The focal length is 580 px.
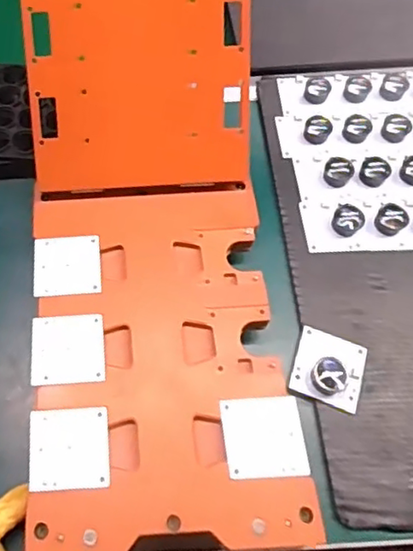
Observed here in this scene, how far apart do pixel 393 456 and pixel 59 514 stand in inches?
8.48

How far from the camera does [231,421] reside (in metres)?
0.39

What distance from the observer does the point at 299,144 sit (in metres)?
0.51

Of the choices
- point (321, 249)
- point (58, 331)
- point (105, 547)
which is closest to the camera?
point (105, 547)

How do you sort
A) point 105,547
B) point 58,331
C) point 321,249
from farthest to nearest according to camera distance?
point 321,249 > point 58,331 > point 105,547

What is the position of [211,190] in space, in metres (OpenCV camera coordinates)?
(0.003, -0.067, 0.448)

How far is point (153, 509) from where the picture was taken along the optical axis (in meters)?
0.36

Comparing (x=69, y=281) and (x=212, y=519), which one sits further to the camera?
(x=69, y=281)

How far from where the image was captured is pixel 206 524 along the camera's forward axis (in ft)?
1.20

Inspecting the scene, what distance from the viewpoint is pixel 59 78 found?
1.253 feet

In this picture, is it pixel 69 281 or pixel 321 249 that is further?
pixel 321 249

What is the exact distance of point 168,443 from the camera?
37.8 centimetres

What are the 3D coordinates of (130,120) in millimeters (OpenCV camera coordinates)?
(-55, -114, 408)

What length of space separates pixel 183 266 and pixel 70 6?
0.20 metres

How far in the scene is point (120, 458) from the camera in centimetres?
37.1

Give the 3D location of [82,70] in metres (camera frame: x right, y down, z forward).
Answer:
(-0.087, -0.144, 0.383)

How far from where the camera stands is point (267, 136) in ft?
1.67

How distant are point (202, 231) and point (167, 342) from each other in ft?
0.29

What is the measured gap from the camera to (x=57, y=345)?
0.39 metres

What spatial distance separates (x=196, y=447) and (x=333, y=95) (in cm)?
32.8

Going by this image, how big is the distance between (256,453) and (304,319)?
0.11m

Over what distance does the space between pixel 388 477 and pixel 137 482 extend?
0.16m

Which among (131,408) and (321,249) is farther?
(321,249)
